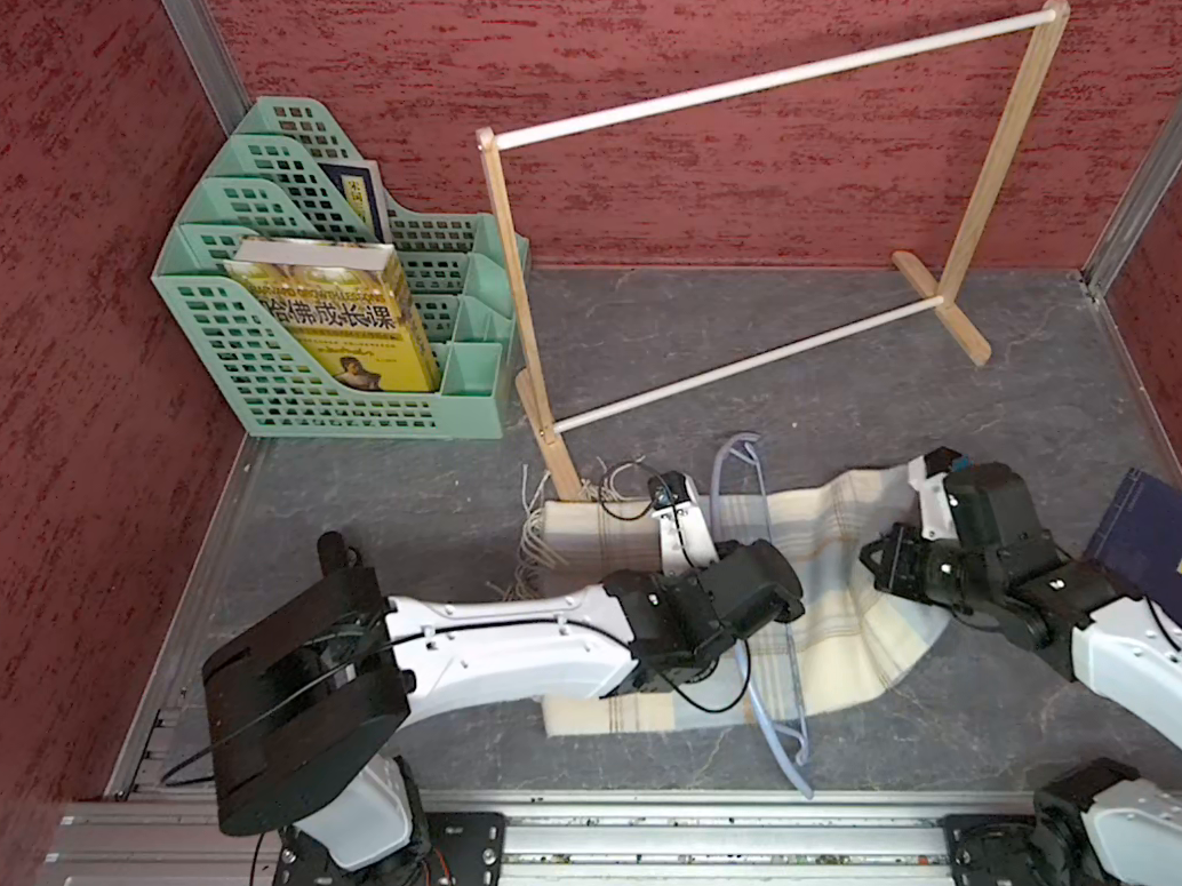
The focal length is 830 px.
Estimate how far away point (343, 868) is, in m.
0.616
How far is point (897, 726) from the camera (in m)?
0.833
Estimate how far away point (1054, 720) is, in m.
0.839
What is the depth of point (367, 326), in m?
0.920
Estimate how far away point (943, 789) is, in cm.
79.9
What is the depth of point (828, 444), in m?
1.049
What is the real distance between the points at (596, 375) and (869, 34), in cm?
54.3
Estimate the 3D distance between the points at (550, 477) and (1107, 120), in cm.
84.5
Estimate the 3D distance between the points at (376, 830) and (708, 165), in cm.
83.6
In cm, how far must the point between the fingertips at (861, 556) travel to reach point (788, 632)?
11.3
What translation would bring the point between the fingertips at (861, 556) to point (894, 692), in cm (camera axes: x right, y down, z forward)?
2.7, 13.0, -2.9
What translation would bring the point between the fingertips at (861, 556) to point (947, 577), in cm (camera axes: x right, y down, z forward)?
4.4, -1.5, -13.5
